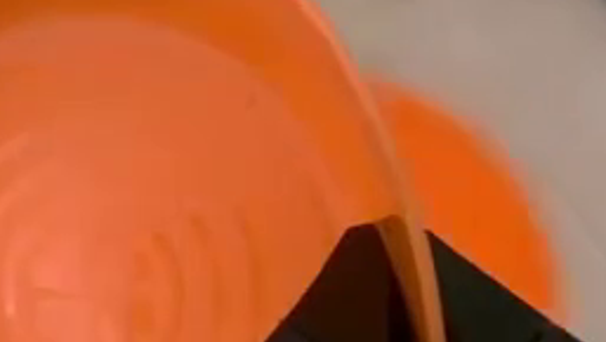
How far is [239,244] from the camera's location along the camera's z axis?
0.12 metres

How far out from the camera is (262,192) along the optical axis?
0.402ft

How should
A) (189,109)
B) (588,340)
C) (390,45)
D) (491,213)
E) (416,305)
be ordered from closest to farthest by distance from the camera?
(416,305)
(189,109)
(491,213)
(588,340)
(390,45)

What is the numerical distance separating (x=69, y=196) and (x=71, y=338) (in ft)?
0.08

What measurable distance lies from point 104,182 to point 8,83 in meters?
0.02

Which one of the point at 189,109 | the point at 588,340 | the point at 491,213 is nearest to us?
the point at 189,109

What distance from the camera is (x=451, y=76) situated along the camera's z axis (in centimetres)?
24.8

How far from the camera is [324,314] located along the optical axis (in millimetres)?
78

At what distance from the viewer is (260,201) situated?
123 mm

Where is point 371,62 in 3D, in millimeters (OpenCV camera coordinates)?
(23, -36, 251)

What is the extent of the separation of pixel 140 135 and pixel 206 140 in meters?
0.01

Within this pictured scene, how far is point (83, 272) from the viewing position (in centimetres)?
13.0

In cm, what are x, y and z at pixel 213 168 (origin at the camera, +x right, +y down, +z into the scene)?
(-1.4, 0.0, 12.4)

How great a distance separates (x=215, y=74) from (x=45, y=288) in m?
0.05

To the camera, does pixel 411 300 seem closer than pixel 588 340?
Yes

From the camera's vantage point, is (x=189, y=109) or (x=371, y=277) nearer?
(x=371, y=277)

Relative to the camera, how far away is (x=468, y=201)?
0.19 m

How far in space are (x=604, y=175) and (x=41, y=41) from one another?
176mm

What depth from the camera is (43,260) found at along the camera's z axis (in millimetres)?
131

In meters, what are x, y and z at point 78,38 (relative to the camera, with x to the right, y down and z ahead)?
(-0.037, -0.022, 0.126)

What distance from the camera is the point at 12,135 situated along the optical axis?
131 millimetres

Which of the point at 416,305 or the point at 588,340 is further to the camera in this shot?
the point at 588,340

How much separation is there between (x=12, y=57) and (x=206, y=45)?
0.03 meters
